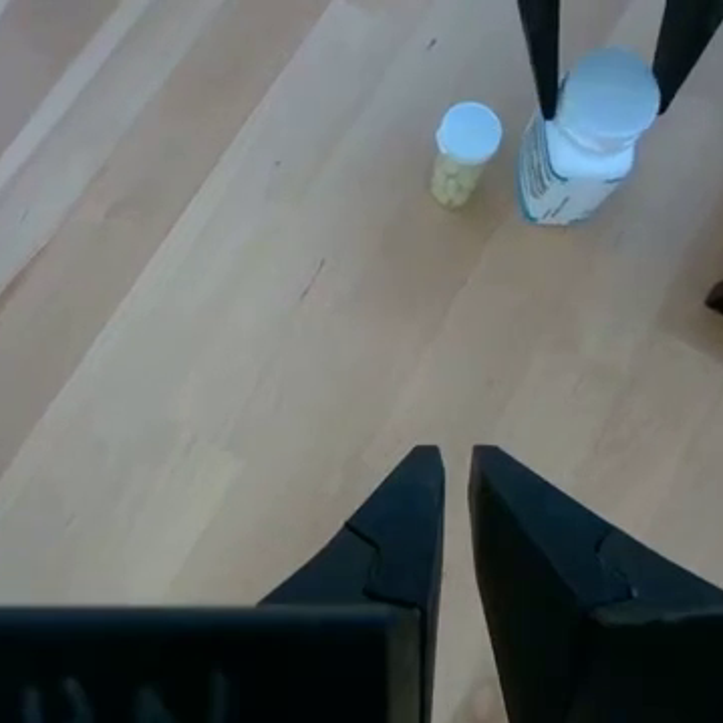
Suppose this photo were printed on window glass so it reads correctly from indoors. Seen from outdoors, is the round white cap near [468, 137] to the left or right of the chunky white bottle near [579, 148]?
Right.
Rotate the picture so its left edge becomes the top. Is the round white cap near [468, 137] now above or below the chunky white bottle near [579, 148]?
Above.
